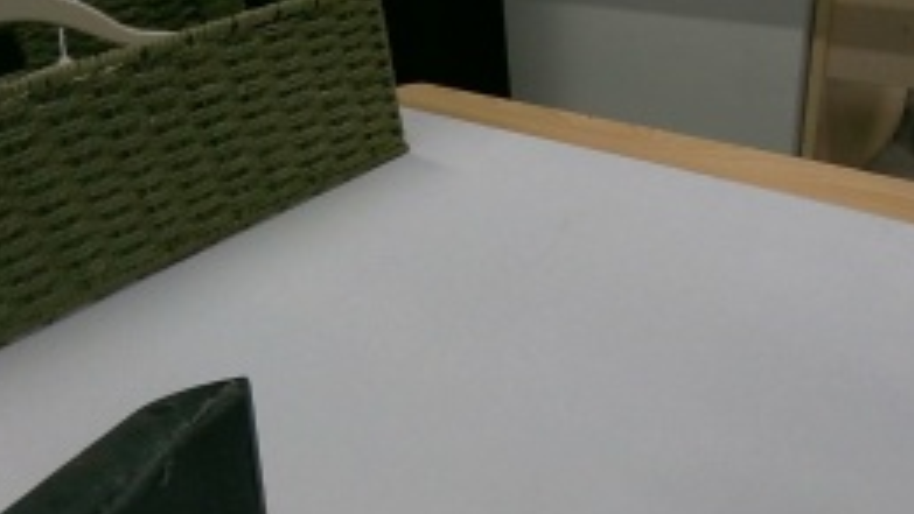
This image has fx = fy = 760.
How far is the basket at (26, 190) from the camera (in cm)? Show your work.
Real size ~ 12.0 cm
Opposite edges: (27, 68), (130, 283)
Size in pixels = sqrt((130 - 27)**2 + (283 - 68)**2) = 238 px
Distance from the camera = focal length * real size / size in pixels = 760 * 12.0 / 238 = 38.3 cm
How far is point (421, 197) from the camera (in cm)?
50.0
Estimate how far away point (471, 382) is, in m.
0.340
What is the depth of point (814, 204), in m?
0.444
